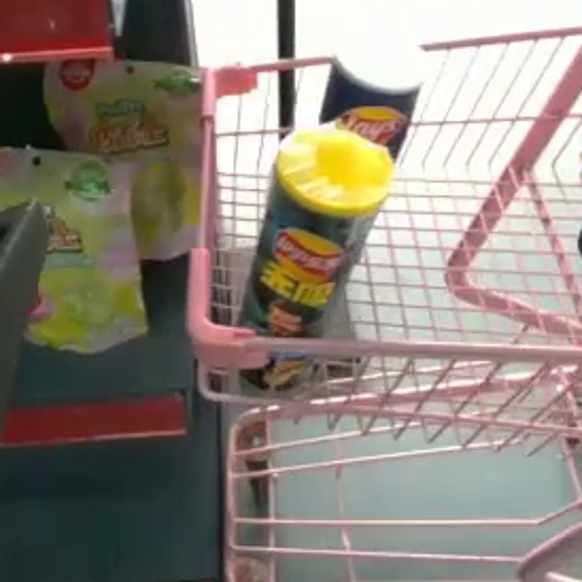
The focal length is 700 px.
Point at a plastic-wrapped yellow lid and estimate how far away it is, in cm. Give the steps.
Position in the image: (332, 166)
Edge pixels: (279, 157), (390, 187)
Apparent span = √((390 − 279)² + (187 − 157)²) = 115 px
Actual span ≈ 6.5 cm
Distance from the camera = focal length × actual span / apparent span = 700 × 6.5 / 115 = 39.6 cm
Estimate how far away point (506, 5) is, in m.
2.193
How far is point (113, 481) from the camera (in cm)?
99.9
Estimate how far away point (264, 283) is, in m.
0.455
